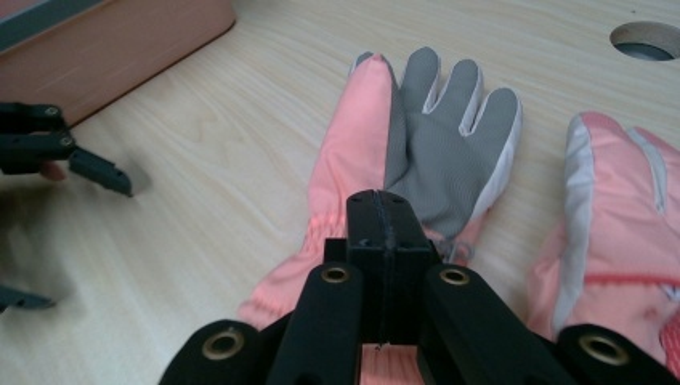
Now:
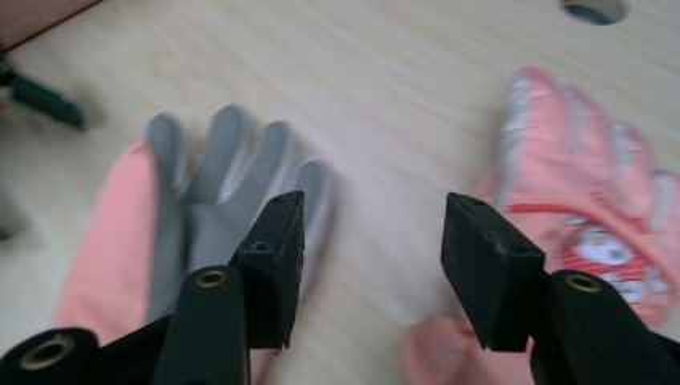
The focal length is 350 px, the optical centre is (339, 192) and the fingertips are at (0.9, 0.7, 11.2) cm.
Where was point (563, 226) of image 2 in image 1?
[664, 303]
